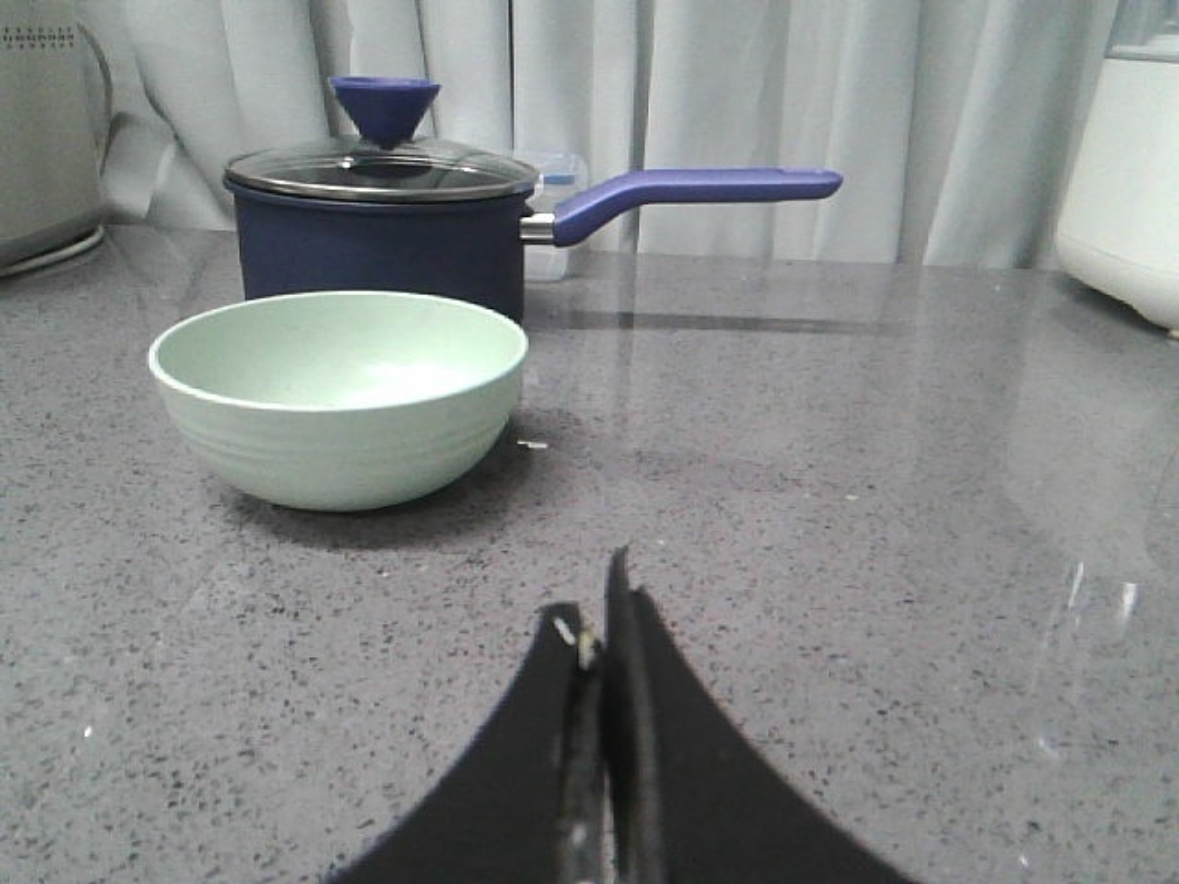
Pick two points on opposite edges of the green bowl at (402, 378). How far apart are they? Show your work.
Actual span ≈ 11.5 cm
Edges: (164, 400), (518, 400)
Apparent span = 518 - 164 = 354 px
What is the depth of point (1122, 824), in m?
0.205
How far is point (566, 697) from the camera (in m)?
0.089
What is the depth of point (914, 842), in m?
0.199
